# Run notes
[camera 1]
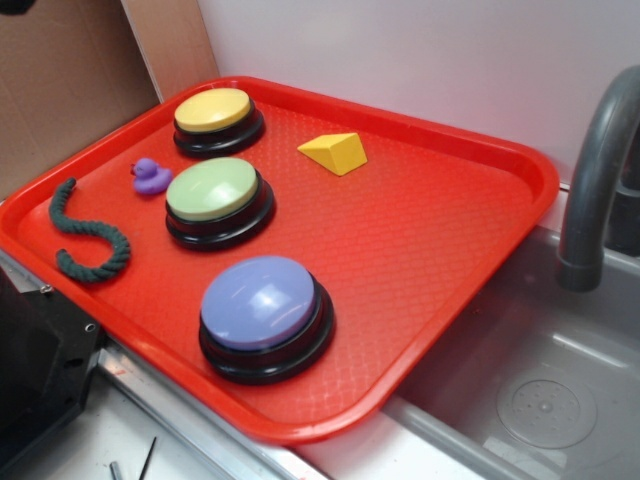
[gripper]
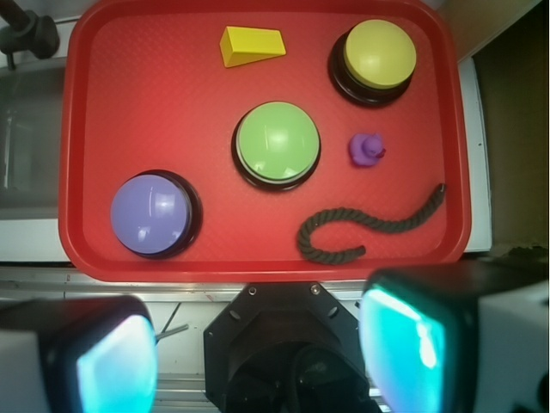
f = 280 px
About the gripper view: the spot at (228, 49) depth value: 11.0 inches
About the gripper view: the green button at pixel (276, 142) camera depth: 9.9 inches
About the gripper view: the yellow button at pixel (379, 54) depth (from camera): 10.4 inches
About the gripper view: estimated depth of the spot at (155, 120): 11.2 inches
